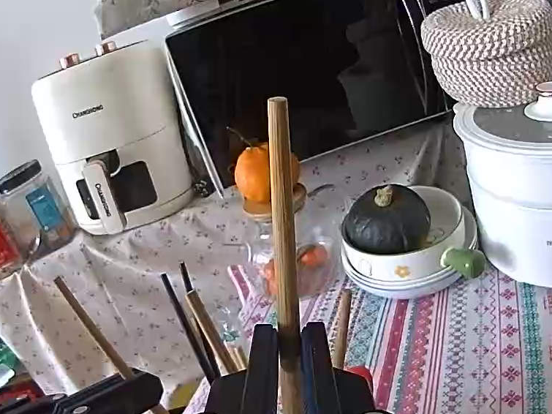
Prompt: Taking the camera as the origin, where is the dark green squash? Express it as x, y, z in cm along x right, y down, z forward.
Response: (10.8, -0.2, 49.9)

